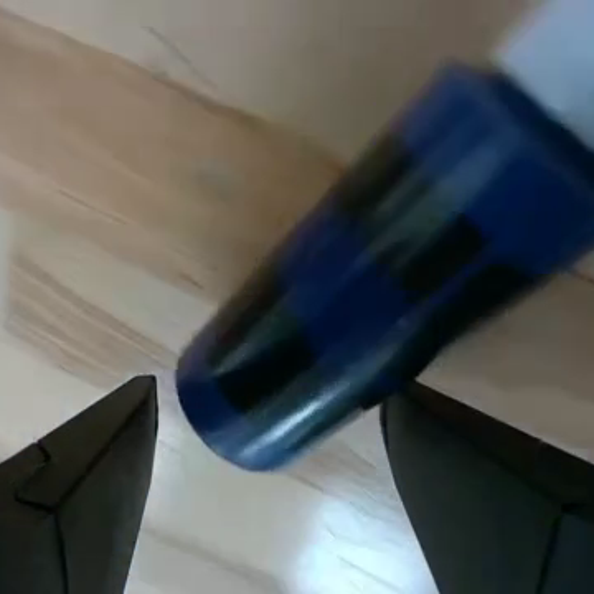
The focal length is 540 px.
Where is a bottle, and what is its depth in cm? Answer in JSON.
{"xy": [469, 207], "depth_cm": 7.0}
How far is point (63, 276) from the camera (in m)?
0.134
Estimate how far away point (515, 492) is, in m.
0.065
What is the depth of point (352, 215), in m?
0.081
